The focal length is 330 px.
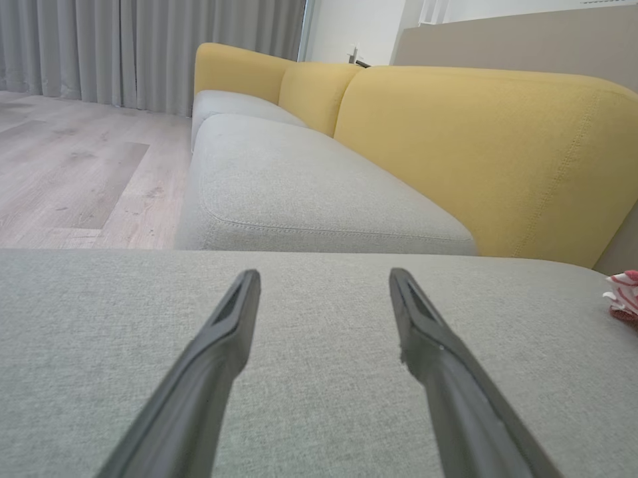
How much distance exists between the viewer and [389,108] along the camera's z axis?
44.34 inches

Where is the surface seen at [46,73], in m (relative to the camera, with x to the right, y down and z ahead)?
(-2.247, -1.374, 2.655)

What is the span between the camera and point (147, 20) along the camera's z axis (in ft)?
8.99

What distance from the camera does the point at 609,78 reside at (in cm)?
76.6

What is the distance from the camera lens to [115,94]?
2.87 metres

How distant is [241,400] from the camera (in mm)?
159

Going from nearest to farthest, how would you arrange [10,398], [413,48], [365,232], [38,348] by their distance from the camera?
1. [10,398]
2. [38,348]
3. [365,232]
4. [413,48]

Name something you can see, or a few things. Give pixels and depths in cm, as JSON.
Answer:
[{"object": "floor", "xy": [30, 166], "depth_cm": 131.5}]

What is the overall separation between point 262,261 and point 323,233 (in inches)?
8.45

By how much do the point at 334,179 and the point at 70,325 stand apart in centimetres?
54.4

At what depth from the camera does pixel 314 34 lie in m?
2.79

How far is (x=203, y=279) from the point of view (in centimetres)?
26.1

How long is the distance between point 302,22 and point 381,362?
3611mm

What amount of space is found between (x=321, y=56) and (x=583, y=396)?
2.85 metres

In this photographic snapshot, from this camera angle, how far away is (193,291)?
240mm

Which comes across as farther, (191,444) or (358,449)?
(358,449)

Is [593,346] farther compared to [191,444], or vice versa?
[593,346]

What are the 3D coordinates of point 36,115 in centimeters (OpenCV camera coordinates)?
(-184.7, -81.3, 209.8)
